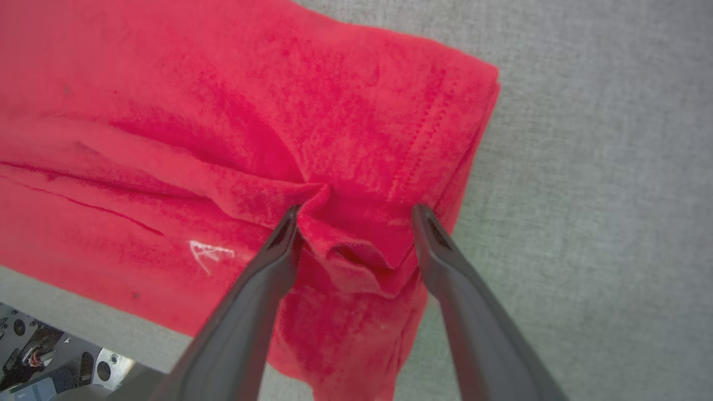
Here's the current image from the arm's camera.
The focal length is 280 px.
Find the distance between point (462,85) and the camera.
9.4 centimeters
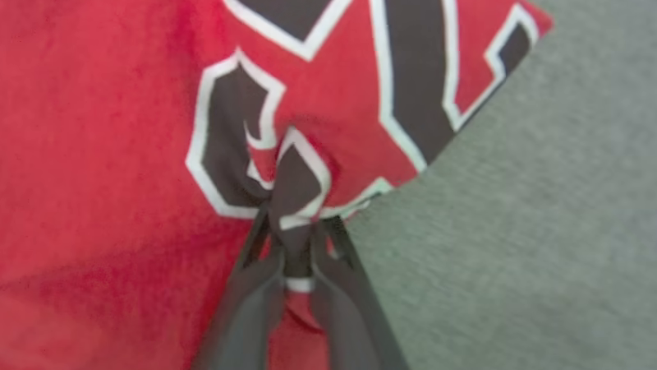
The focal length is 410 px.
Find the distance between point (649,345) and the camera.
13.8 centimeters
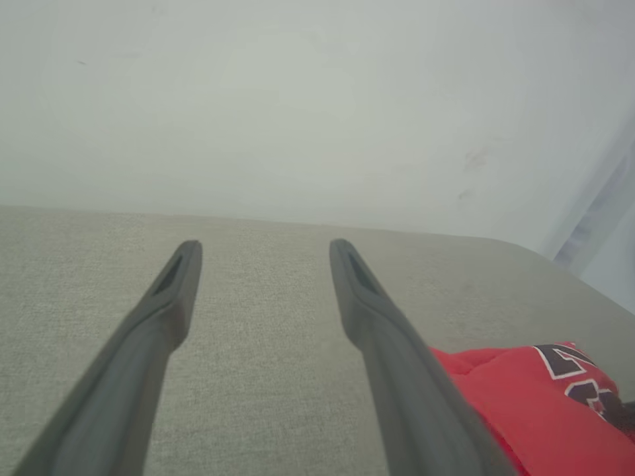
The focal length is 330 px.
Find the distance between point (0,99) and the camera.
42.5 centimeters
